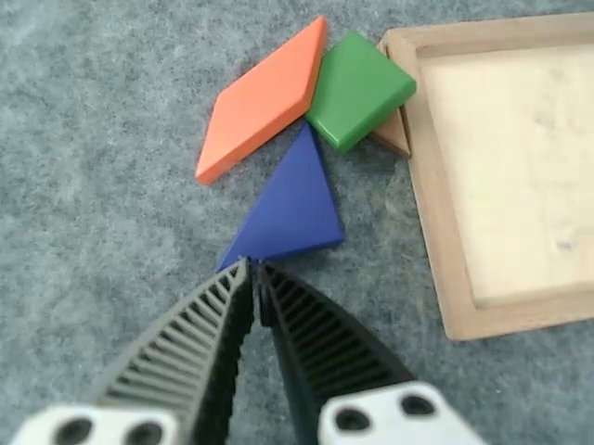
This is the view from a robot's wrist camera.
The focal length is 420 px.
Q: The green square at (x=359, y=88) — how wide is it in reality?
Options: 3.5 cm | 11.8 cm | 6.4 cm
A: 3.5 cm
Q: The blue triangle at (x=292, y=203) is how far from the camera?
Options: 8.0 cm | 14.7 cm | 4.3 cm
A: 14.7 cm
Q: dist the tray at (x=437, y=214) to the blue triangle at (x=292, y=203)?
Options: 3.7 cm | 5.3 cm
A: 5.3 cm
